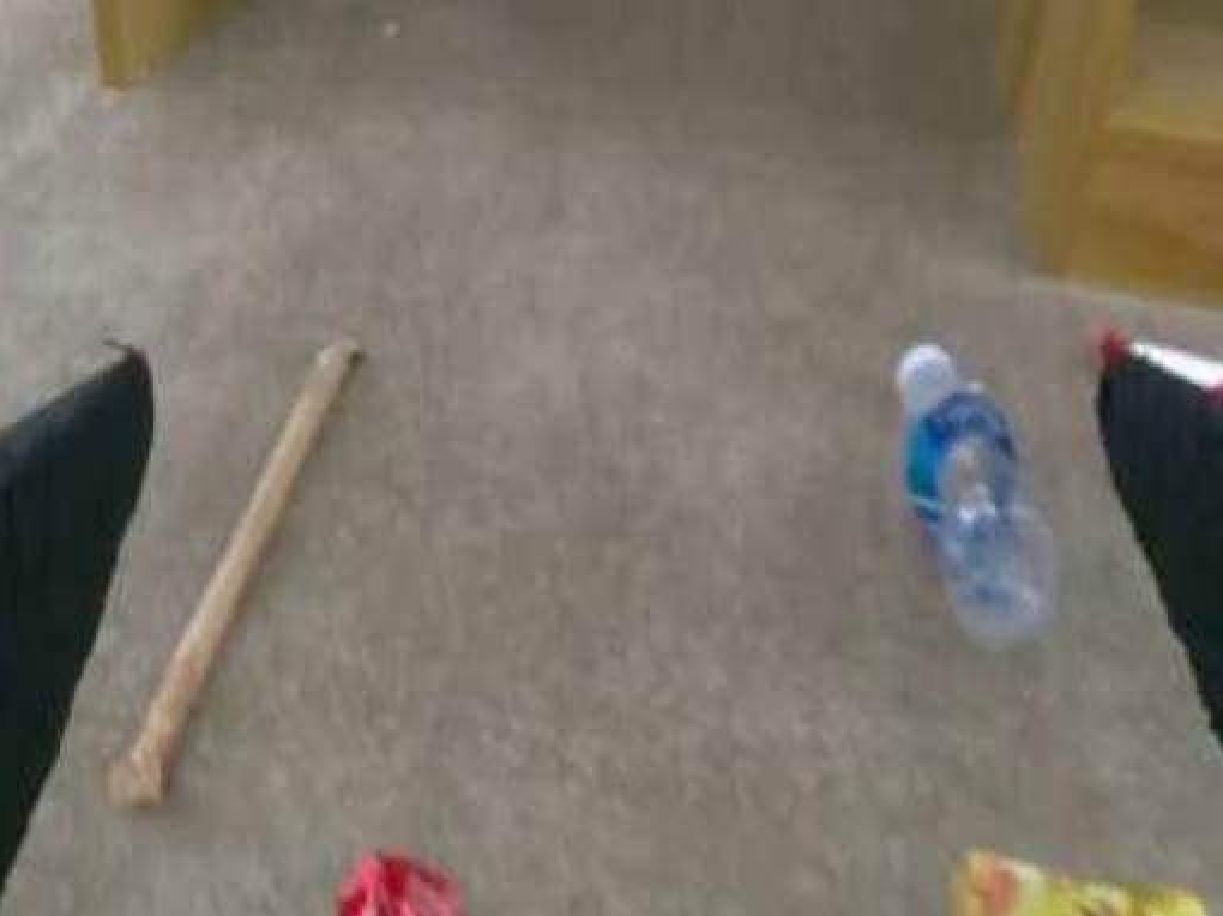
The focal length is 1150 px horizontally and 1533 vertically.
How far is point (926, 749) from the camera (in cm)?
51.1
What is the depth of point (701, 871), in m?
0.468
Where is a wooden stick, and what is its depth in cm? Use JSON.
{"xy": [140, 778], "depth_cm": 47.7}
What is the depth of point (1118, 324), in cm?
72.4
